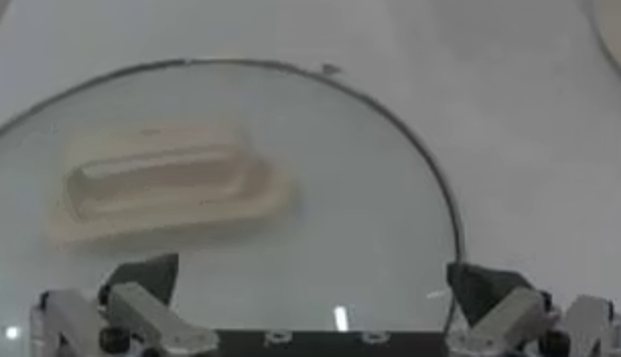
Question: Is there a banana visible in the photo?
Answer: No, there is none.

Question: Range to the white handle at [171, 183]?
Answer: Around 0.309 metres.

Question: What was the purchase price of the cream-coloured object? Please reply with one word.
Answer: Unknown

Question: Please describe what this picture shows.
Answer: A two-fingered gripper is positioned near a round, glass-like item with a thin dark rim and a cream-coloured, handle-like piece, on a pale surface.

